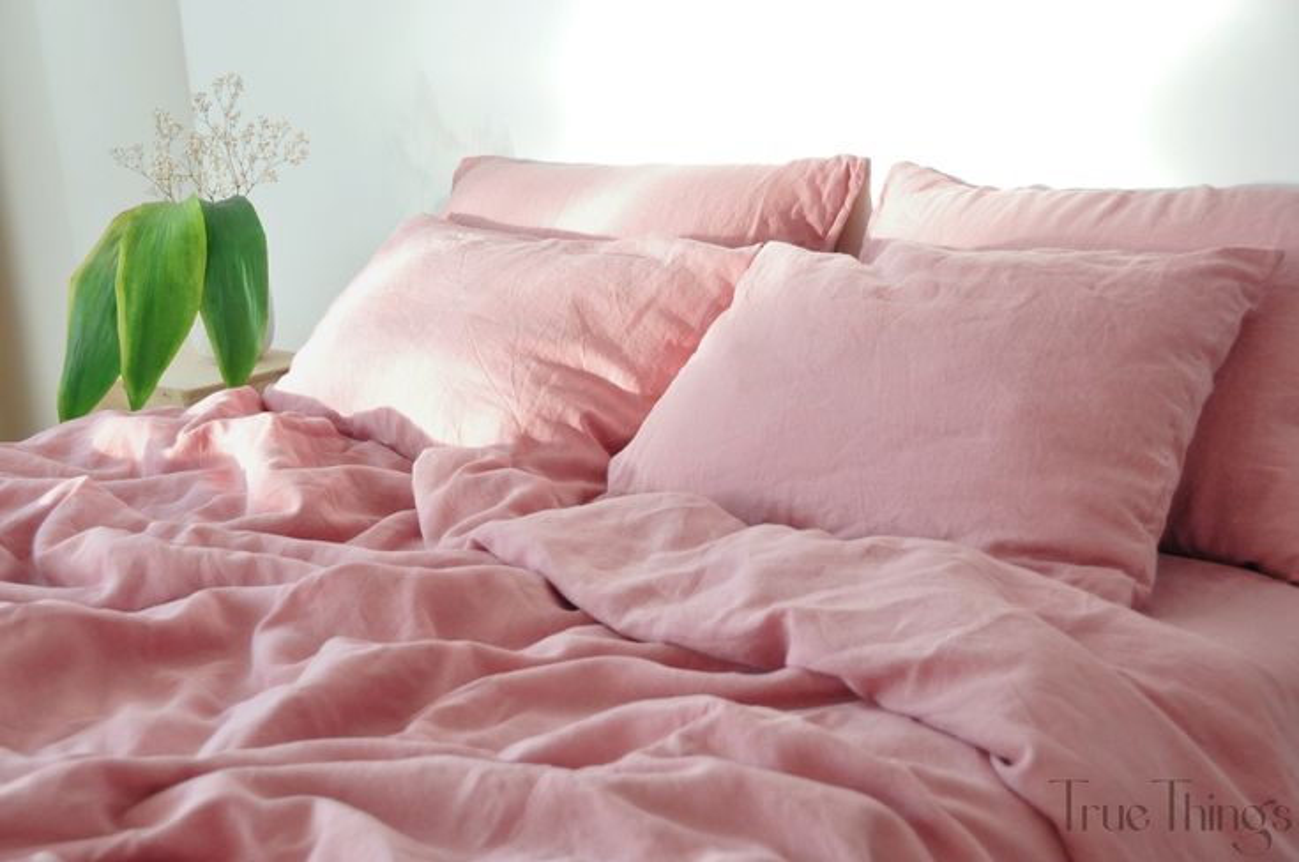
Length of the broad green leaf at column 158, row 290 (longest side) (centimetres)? 27.4
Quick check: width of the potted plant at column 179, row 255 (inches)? 9.2
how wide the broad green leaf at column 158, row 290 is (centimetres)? 11.3
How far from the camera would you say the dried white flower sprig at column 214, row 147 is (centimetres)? 346.4
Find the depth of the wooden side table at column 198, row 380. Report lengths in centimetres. 328.7
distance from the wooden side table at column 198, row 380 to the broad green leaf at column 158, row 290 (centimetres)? 24.2
